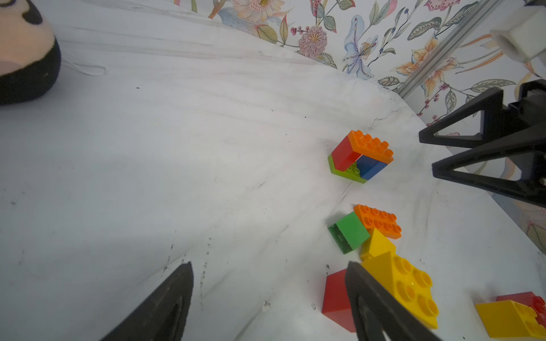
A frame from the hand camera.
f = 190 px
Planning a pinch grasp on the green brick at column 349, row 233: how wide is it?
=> 3.8 cm
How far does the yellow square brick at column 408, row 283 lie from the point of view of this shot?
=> 11.5 cm
